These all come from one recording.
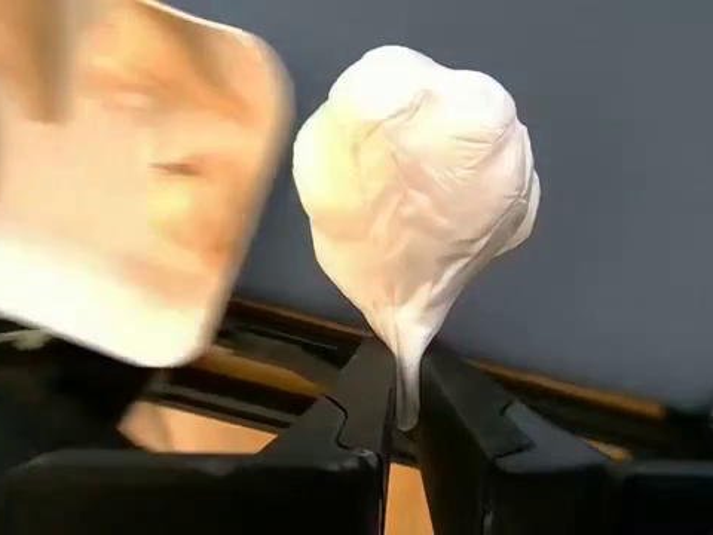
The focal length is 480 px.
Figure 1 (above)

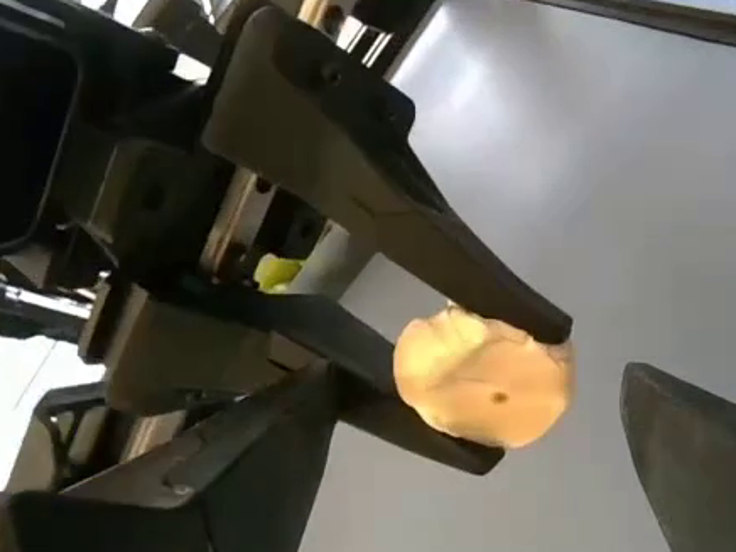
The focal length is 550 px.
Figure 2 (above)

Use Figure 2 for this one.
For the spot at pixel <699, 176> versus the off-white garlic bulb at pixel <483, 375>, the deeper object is the spot at pixel <699, 176>.
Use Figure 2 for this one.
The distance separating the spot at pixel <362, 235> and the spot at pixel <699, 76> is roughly 34.8 cm.
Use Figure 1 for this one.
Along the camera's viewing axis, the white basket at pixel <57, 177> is 22.9 cm out.
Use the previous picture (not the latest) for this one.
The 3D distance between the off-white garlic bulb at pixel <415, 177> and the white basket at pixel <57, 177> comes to 21.3 cm.
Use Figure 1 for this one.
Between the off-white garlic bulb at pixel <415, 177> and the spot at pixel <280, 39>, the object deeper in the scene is the spot at pixel <280, 39>.
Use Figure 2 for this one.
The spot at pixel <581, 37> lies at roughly 42.1 cm from the camera.
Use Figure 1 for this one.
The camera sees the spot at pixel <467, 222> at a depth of 9.0 cm.
